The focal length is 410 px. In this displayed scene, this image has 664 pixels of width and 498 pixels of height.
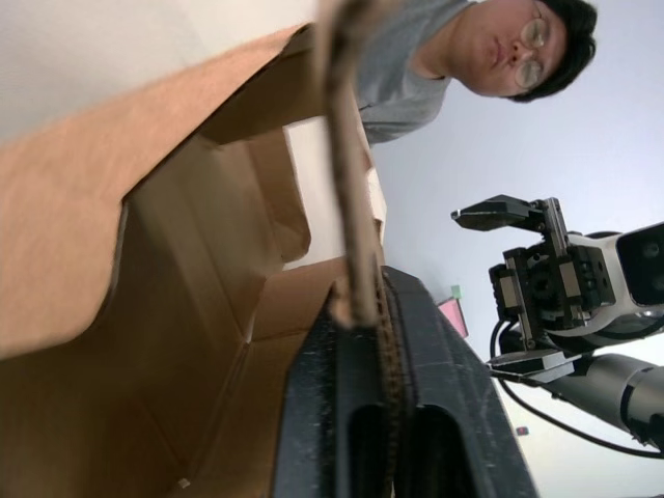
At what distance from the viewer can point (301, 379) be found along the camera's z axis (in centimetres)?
6.2

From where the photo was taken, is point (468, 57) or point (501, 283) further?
point (468, 57)

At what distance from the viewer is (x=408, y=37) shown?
0.827 m

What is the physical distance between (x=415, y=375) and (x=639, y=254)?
224 millimetres

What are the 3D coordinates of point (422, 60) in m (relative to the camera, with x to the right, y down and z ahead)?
(0.184, -0.386, 0.845)

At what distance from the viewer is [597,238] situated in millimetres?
245

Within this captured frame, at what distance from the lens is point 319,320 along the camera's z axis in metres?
0.072

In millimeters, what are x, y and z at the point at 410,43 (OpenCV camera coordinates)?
(156, -415, 830)

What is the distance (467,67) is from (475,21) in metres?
0.084

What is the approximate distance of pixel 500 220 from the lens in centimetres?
24.5

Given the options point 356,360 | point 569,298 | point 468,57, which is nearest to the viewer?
point 356,360

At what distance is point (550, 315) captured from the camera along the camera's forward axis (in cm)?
24.0

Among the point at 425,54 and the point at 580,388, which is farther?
the point at 425,54

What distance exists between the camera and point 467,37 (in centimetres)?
79.4

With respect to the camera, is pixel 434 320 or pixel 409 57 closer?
pixel 434 320

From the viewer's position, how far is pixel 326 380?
0.204 feet

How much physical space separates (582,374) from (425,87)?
0.697 meters

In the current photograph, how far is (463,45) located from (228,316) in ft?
2.691

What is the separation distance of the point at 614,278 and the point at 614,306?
0.016 meters

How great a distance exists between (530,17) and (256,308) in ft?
2.706

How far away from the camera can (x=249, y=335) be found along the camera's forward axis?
17.3 cm

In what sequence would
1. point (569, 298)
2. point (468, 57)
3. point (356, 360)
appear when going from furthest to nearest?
point (468, 57) → point (569, 298) → point (356, 360)

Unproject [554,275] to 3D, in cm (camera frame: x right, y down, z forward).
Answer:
(13.0, 1.7, 23.9)
